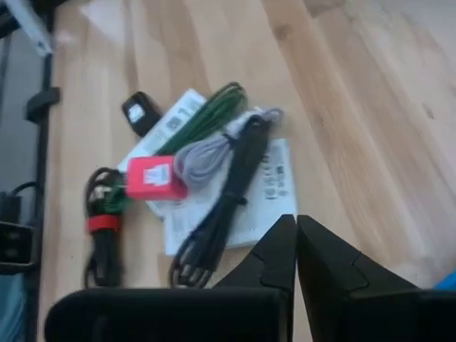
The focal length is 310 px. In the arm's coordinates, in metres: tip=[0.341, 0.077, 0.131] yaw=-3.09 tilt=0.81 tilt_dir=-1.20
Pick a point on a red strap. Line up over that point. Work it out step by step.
Red strap: at (101, 221)
Going straight down, the gripper lands at: (340, 265)
Offset right in the picture ≈ -0.214 m
Offset up in the picture ≈ 0.044 m
Picture right, in the arm's axes = (cos(yaw), sin(yaw)) = (cos(-3.09), sin(-3.09)) = (-0.999, -0.052)
Picture up, in the arm's axes = (-sin(yaw), cos(yaw)) = (0.052, -0.999)
Move = offset right × picture right + offset up × picture up = -0.214 × (-0.999, -0.052) + 0.044 × (0.052, -0.999) = (0.216, -0.033) m
New position = tip + move = (0.341, 0.077) + (0.216, -0.033) = (0.557, 0.044) m
Length of the move = √(0.216² + (-0.033)²) = 0.219 m
Lined up before moving (within 0.02 m)? 0.219 ≥ 0.02, so no
